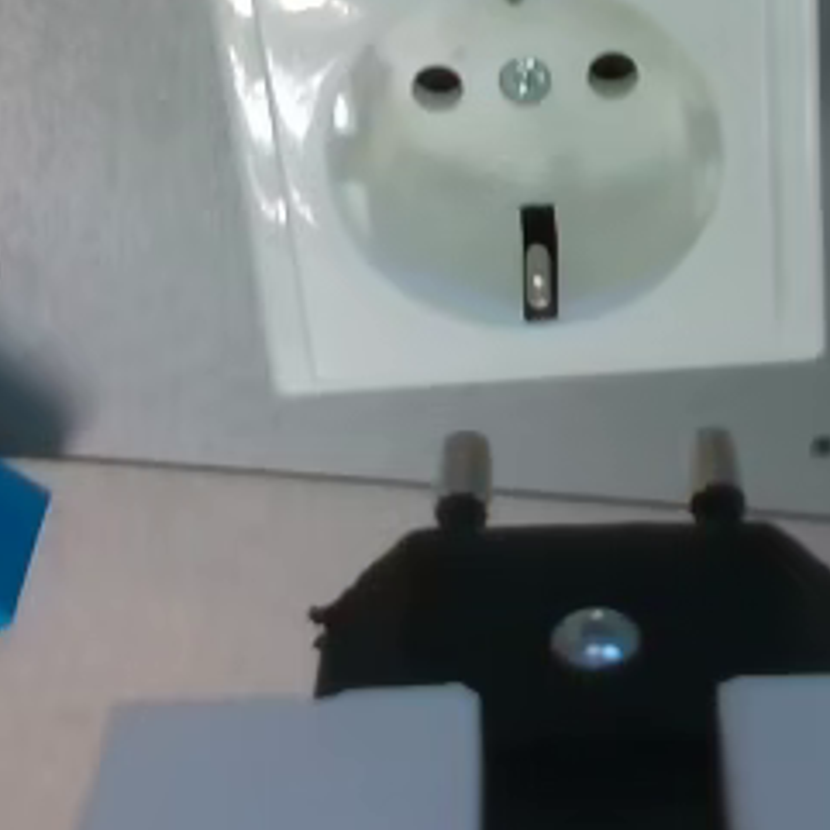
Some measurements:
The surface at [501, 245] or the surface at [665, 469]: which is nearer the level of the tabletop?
The surface at [665, 469].

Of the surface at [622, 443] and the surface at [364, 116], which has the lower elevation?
The surface at [622, 443].

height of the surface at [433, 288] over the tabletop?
Approximately 48 mm.

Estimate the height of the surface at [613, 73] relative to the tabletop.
Approximately 32 mm.

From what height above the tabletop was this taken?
Approximately 239 mm.

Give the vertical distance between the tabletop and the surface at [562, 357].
Approximately 52 mm.

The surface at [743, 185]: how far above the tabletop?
Approximately 52 mm.

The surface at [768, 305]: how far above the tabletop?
Approximately 51 mm.

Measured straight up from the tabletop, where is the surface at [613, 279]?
Approximately 49 mm.

